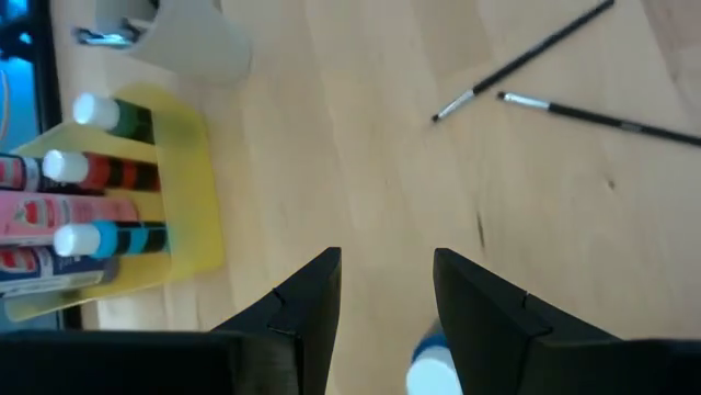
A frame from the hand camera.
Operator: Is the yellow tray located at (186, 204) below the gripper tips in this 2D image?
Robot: No.
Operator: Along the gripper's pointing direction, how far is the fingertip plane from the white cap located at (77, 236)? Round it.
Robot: About 16 cm.
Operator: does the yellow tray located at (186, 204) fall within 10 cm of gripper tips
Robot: No.
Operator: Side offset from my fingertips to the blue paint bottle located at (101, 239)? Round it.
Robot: Left by 23 cm.
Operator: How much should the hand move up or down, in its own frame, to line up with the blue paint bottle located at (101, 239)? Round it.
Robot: Down by 8 cm.
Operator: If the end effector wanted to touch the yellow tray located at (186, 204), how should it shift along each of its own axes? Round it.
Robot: Left by 16 cm, down by 6 cm and forward by 20 cm.
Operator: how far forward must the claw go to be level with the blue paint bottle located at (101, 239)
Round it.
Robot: About 18 cm.
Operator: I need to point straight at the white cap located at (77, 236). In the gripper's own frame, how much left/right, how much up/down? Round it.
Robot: Left by 24 cm and down by 7 cm.
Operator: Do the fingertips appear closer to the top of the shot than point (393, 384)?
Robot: Yes.
